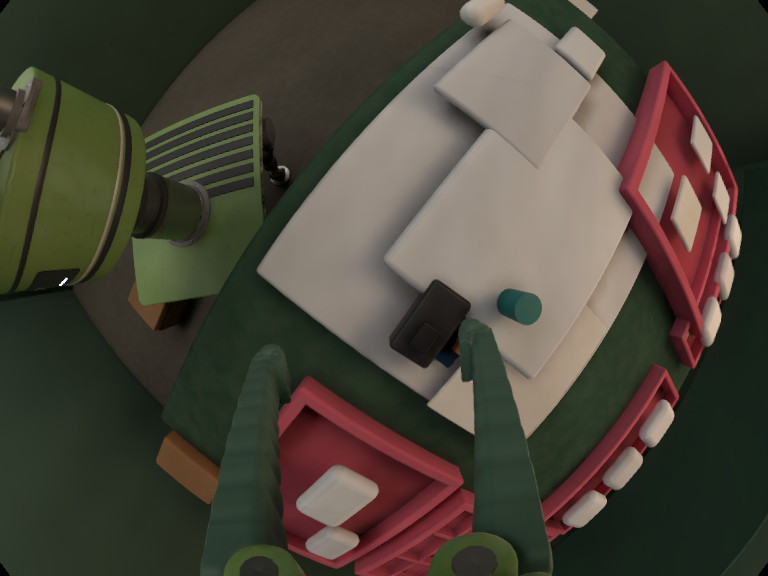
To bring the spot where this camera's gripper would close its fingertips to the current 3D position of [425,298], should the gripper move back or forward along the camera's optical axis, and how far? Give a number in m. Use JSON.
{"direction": "forward", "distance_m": 0.199}

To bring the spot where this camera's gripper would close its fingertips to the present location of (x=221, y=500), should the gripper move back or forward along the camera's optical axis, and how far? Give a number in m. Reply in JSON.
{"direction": "back", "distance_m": 0.168}

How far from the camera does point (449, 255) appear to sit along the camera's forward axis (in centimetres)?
43.4

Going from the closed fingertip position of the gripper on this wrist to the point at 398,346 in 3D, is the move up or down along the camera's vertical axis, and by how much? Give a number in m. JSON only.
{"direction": "down", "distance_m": 0.035}

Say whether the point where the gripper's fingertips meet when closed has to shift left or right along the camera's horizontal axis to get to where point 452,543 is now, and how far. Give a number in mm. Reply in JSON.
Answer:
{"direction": "right", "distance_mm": 24}

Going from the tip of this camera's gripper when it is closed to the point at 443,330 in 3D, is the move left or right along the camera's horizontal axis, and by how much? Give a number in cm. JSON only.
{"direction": "right", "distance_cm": 10.1}

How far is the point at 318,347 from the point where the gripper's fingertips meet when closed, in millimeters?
307

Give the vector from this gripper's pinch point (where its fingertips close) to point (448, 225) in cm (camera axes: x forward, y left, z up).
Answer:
(20.2, -11.0, 15.3)

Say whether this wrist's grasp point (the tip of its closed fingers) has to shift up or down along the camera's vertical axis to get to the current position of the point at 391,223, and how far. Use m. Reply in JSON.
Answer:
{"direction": "up", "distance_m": 0.163}

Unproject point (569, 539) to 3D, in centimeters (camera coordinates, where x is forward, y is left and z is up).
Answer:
(58.6, -68.1, -92.3)

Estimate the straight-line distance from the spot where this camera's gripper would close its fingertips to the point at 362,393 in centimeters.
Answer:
32.9

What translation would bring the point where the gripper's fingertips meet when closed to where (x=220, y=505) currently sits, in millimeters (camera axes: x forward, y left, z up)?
(-170, 39, -9)

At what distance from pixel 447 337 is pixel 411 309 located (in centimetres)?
7.2

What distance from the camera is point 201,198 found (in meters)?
0.645

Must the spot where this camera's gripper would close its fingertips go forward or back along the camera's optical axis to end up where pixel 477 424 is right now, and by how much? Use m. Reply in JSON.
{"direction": "back", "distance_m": 0.129}

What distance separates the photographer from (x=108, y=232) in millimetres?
288

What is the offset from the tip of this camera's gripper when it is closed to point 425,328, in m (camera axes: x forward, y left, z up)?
(0.190, -0.071, -0.005)

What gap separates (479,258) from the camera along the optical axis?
43.5 cm

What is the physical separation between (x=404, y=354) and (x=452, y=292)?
4.77 inches
